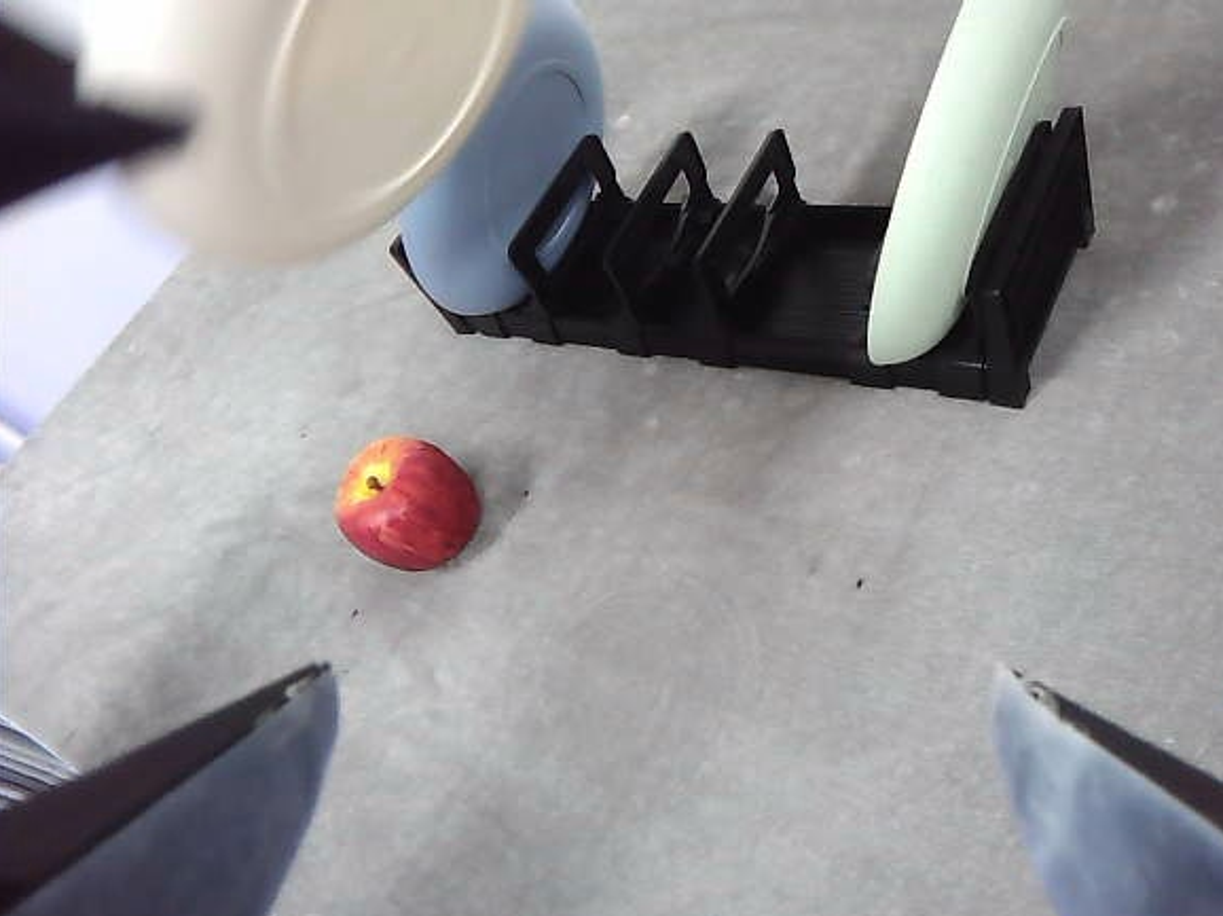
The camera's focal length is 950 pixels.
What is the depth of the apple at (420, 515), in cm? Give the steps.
Physical size: about 7.7 cm
Edges: (352, 461), (462, 549)
Size in pixels = sqrt((462 - 352)^2 + (549 - 461)^2) = 141 px
Distance from the camera = focal length * physical size / size in pixels = 950 * 7.7 / 141 = 51.9 cm
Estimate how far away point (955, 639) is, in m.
0.406
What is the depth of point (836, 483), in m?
0.473
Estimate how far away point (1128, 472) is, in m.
0.415
